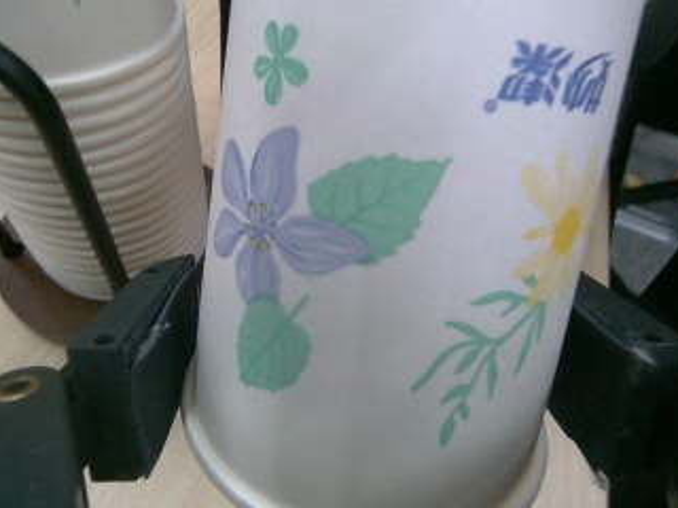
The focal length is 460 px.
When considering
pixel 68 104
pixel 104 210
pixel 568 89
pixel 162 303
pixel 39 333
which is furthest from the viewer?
pixel 39 333

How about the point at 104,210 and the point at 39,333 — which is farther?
the point at 39,333

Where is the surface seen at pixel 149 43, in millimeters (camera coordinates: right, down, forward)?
(-48, -53, 112)

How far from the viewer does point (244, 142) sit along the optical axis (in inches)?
2.18

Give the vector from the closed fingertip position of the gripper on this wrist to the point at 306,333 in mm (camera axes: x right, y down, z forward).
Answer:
(-6, 2, -60)

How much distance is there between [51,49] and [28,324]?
4.55 inches

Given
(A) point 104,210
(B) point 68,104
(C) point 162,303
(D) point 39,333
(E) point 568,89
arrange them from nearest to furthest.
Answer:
(E) point 568,89, (C) point 162,303, (B) point 68,104, (A) point 104,210, (D) point 39,333

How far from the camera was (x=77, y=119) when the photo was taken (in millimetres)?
109

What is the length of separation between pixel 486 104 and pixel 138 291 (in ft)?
0.198

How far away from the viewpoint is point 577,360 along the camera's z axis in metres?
0.070

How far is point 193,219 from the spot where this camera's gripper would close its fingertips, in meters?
0.090

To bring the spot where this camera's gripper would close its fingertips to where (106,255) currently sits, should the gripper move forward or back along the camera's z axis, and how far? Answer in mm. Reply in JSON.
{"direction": "forward", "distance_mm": 20}

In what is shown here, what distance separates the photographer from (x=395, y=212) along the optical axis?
0.050m

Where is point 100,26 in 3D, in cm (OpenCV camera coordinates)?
(-5.4, -5.1, 10.0)

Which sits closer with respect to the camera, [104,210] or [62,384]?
[62,384]

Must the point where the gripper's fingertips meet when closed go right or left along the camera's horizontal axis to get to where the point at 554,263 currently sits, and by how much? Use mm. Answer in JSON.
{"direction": "right", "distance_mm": 23}

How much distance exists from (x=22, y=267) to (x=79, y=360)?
0.150m

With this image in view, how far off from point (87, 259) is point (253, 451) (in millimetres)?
123

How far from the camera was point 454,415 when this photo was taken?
5.6 centimetres

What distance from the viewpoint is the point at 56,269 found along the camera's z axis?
0.164m

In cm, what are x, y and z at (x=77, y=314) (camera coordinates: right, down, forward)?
(-10.2, 2.4, 17.3)

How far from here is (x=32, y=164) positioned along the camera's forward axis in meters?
0.117

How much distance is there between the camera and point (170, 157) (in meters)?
0.141

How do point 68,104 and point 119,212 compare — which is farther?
point 119,212

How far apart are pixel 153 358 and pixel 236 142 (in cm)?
3.4

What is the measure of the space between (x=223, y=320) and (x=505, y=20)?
0.156 ft

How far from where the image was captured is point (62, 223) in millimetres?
138
